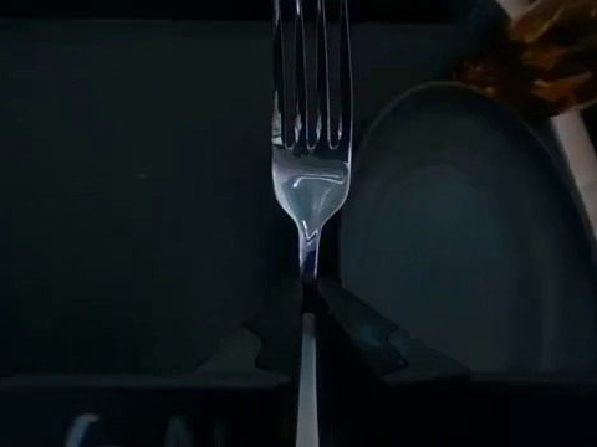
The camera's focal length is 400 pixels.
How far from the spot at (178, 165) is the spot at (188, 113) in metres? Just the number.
0.025

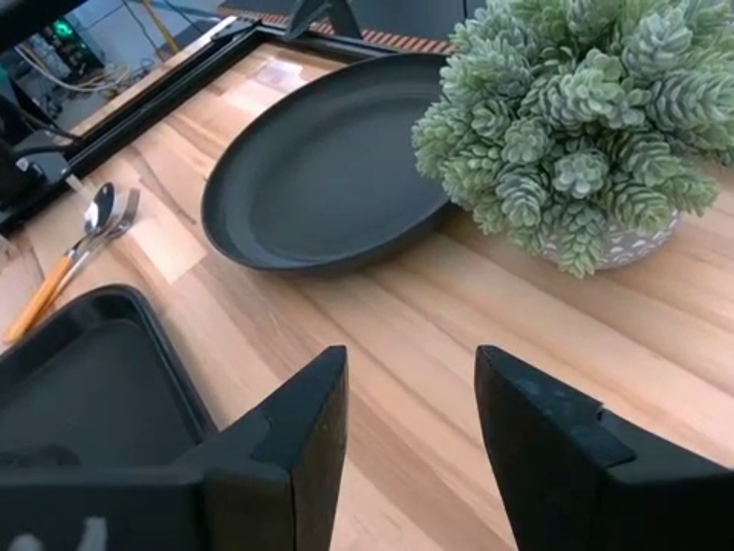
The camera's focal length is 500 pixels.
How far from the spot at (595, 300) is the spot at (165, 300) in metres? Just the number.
0.316

